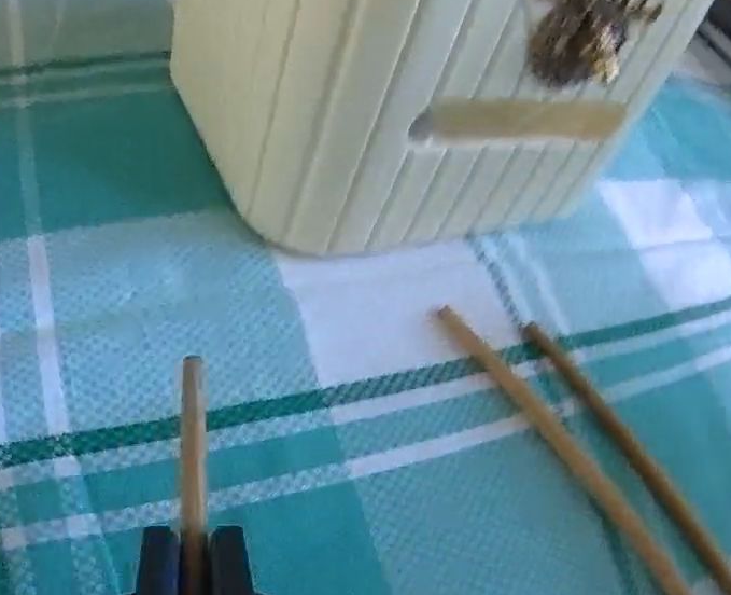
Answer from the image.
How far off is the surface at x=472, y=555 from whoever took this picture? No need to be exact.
18 cm
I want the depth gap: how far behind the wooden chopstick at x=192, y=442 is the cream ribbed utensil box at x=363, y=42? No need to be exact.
2 cm
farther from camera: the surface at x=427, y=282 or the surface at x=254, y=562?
The surface at x=427, y=282
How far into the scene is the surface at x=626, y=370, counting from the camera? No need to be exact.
24 cm
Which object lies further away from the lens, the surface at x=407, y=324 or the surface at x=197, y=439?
The surface at x=407, y=324
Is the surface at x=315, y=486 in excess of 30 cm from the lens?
No
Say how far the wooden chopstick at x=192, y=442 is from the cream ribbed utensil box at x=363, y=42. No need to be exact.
10 cm
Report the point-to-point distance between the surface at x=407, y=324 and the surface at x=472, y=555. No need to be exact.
8 cm
